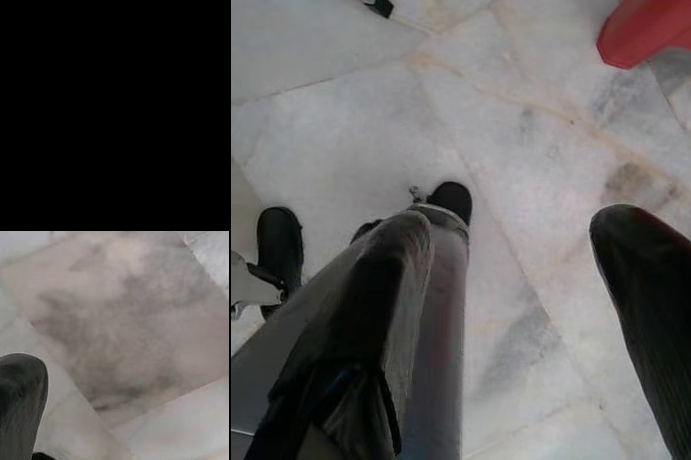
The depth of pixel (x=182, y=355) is 0.619m.
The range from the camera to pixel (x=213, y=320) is 0.598m.
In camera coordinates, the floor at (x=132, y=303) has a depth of 0.627m.
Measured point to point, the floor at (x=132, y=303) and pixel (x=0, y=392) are 0.562m apart.
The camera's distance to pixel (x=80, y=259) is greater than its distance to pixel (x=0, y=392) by 0.568m.
